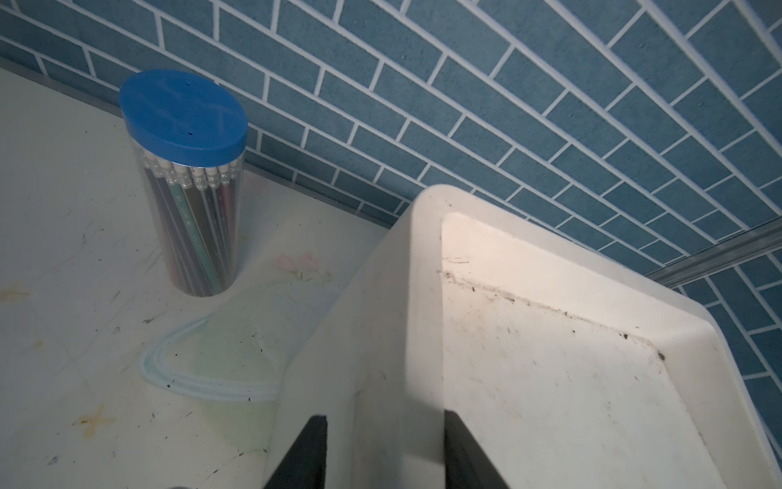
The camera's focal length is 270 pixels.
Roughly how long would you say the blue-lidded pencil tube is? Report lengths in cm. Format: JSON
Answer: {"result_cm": 19.8}
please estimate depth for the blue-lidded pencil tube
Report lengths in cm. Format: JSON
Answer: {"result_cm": 17.2}
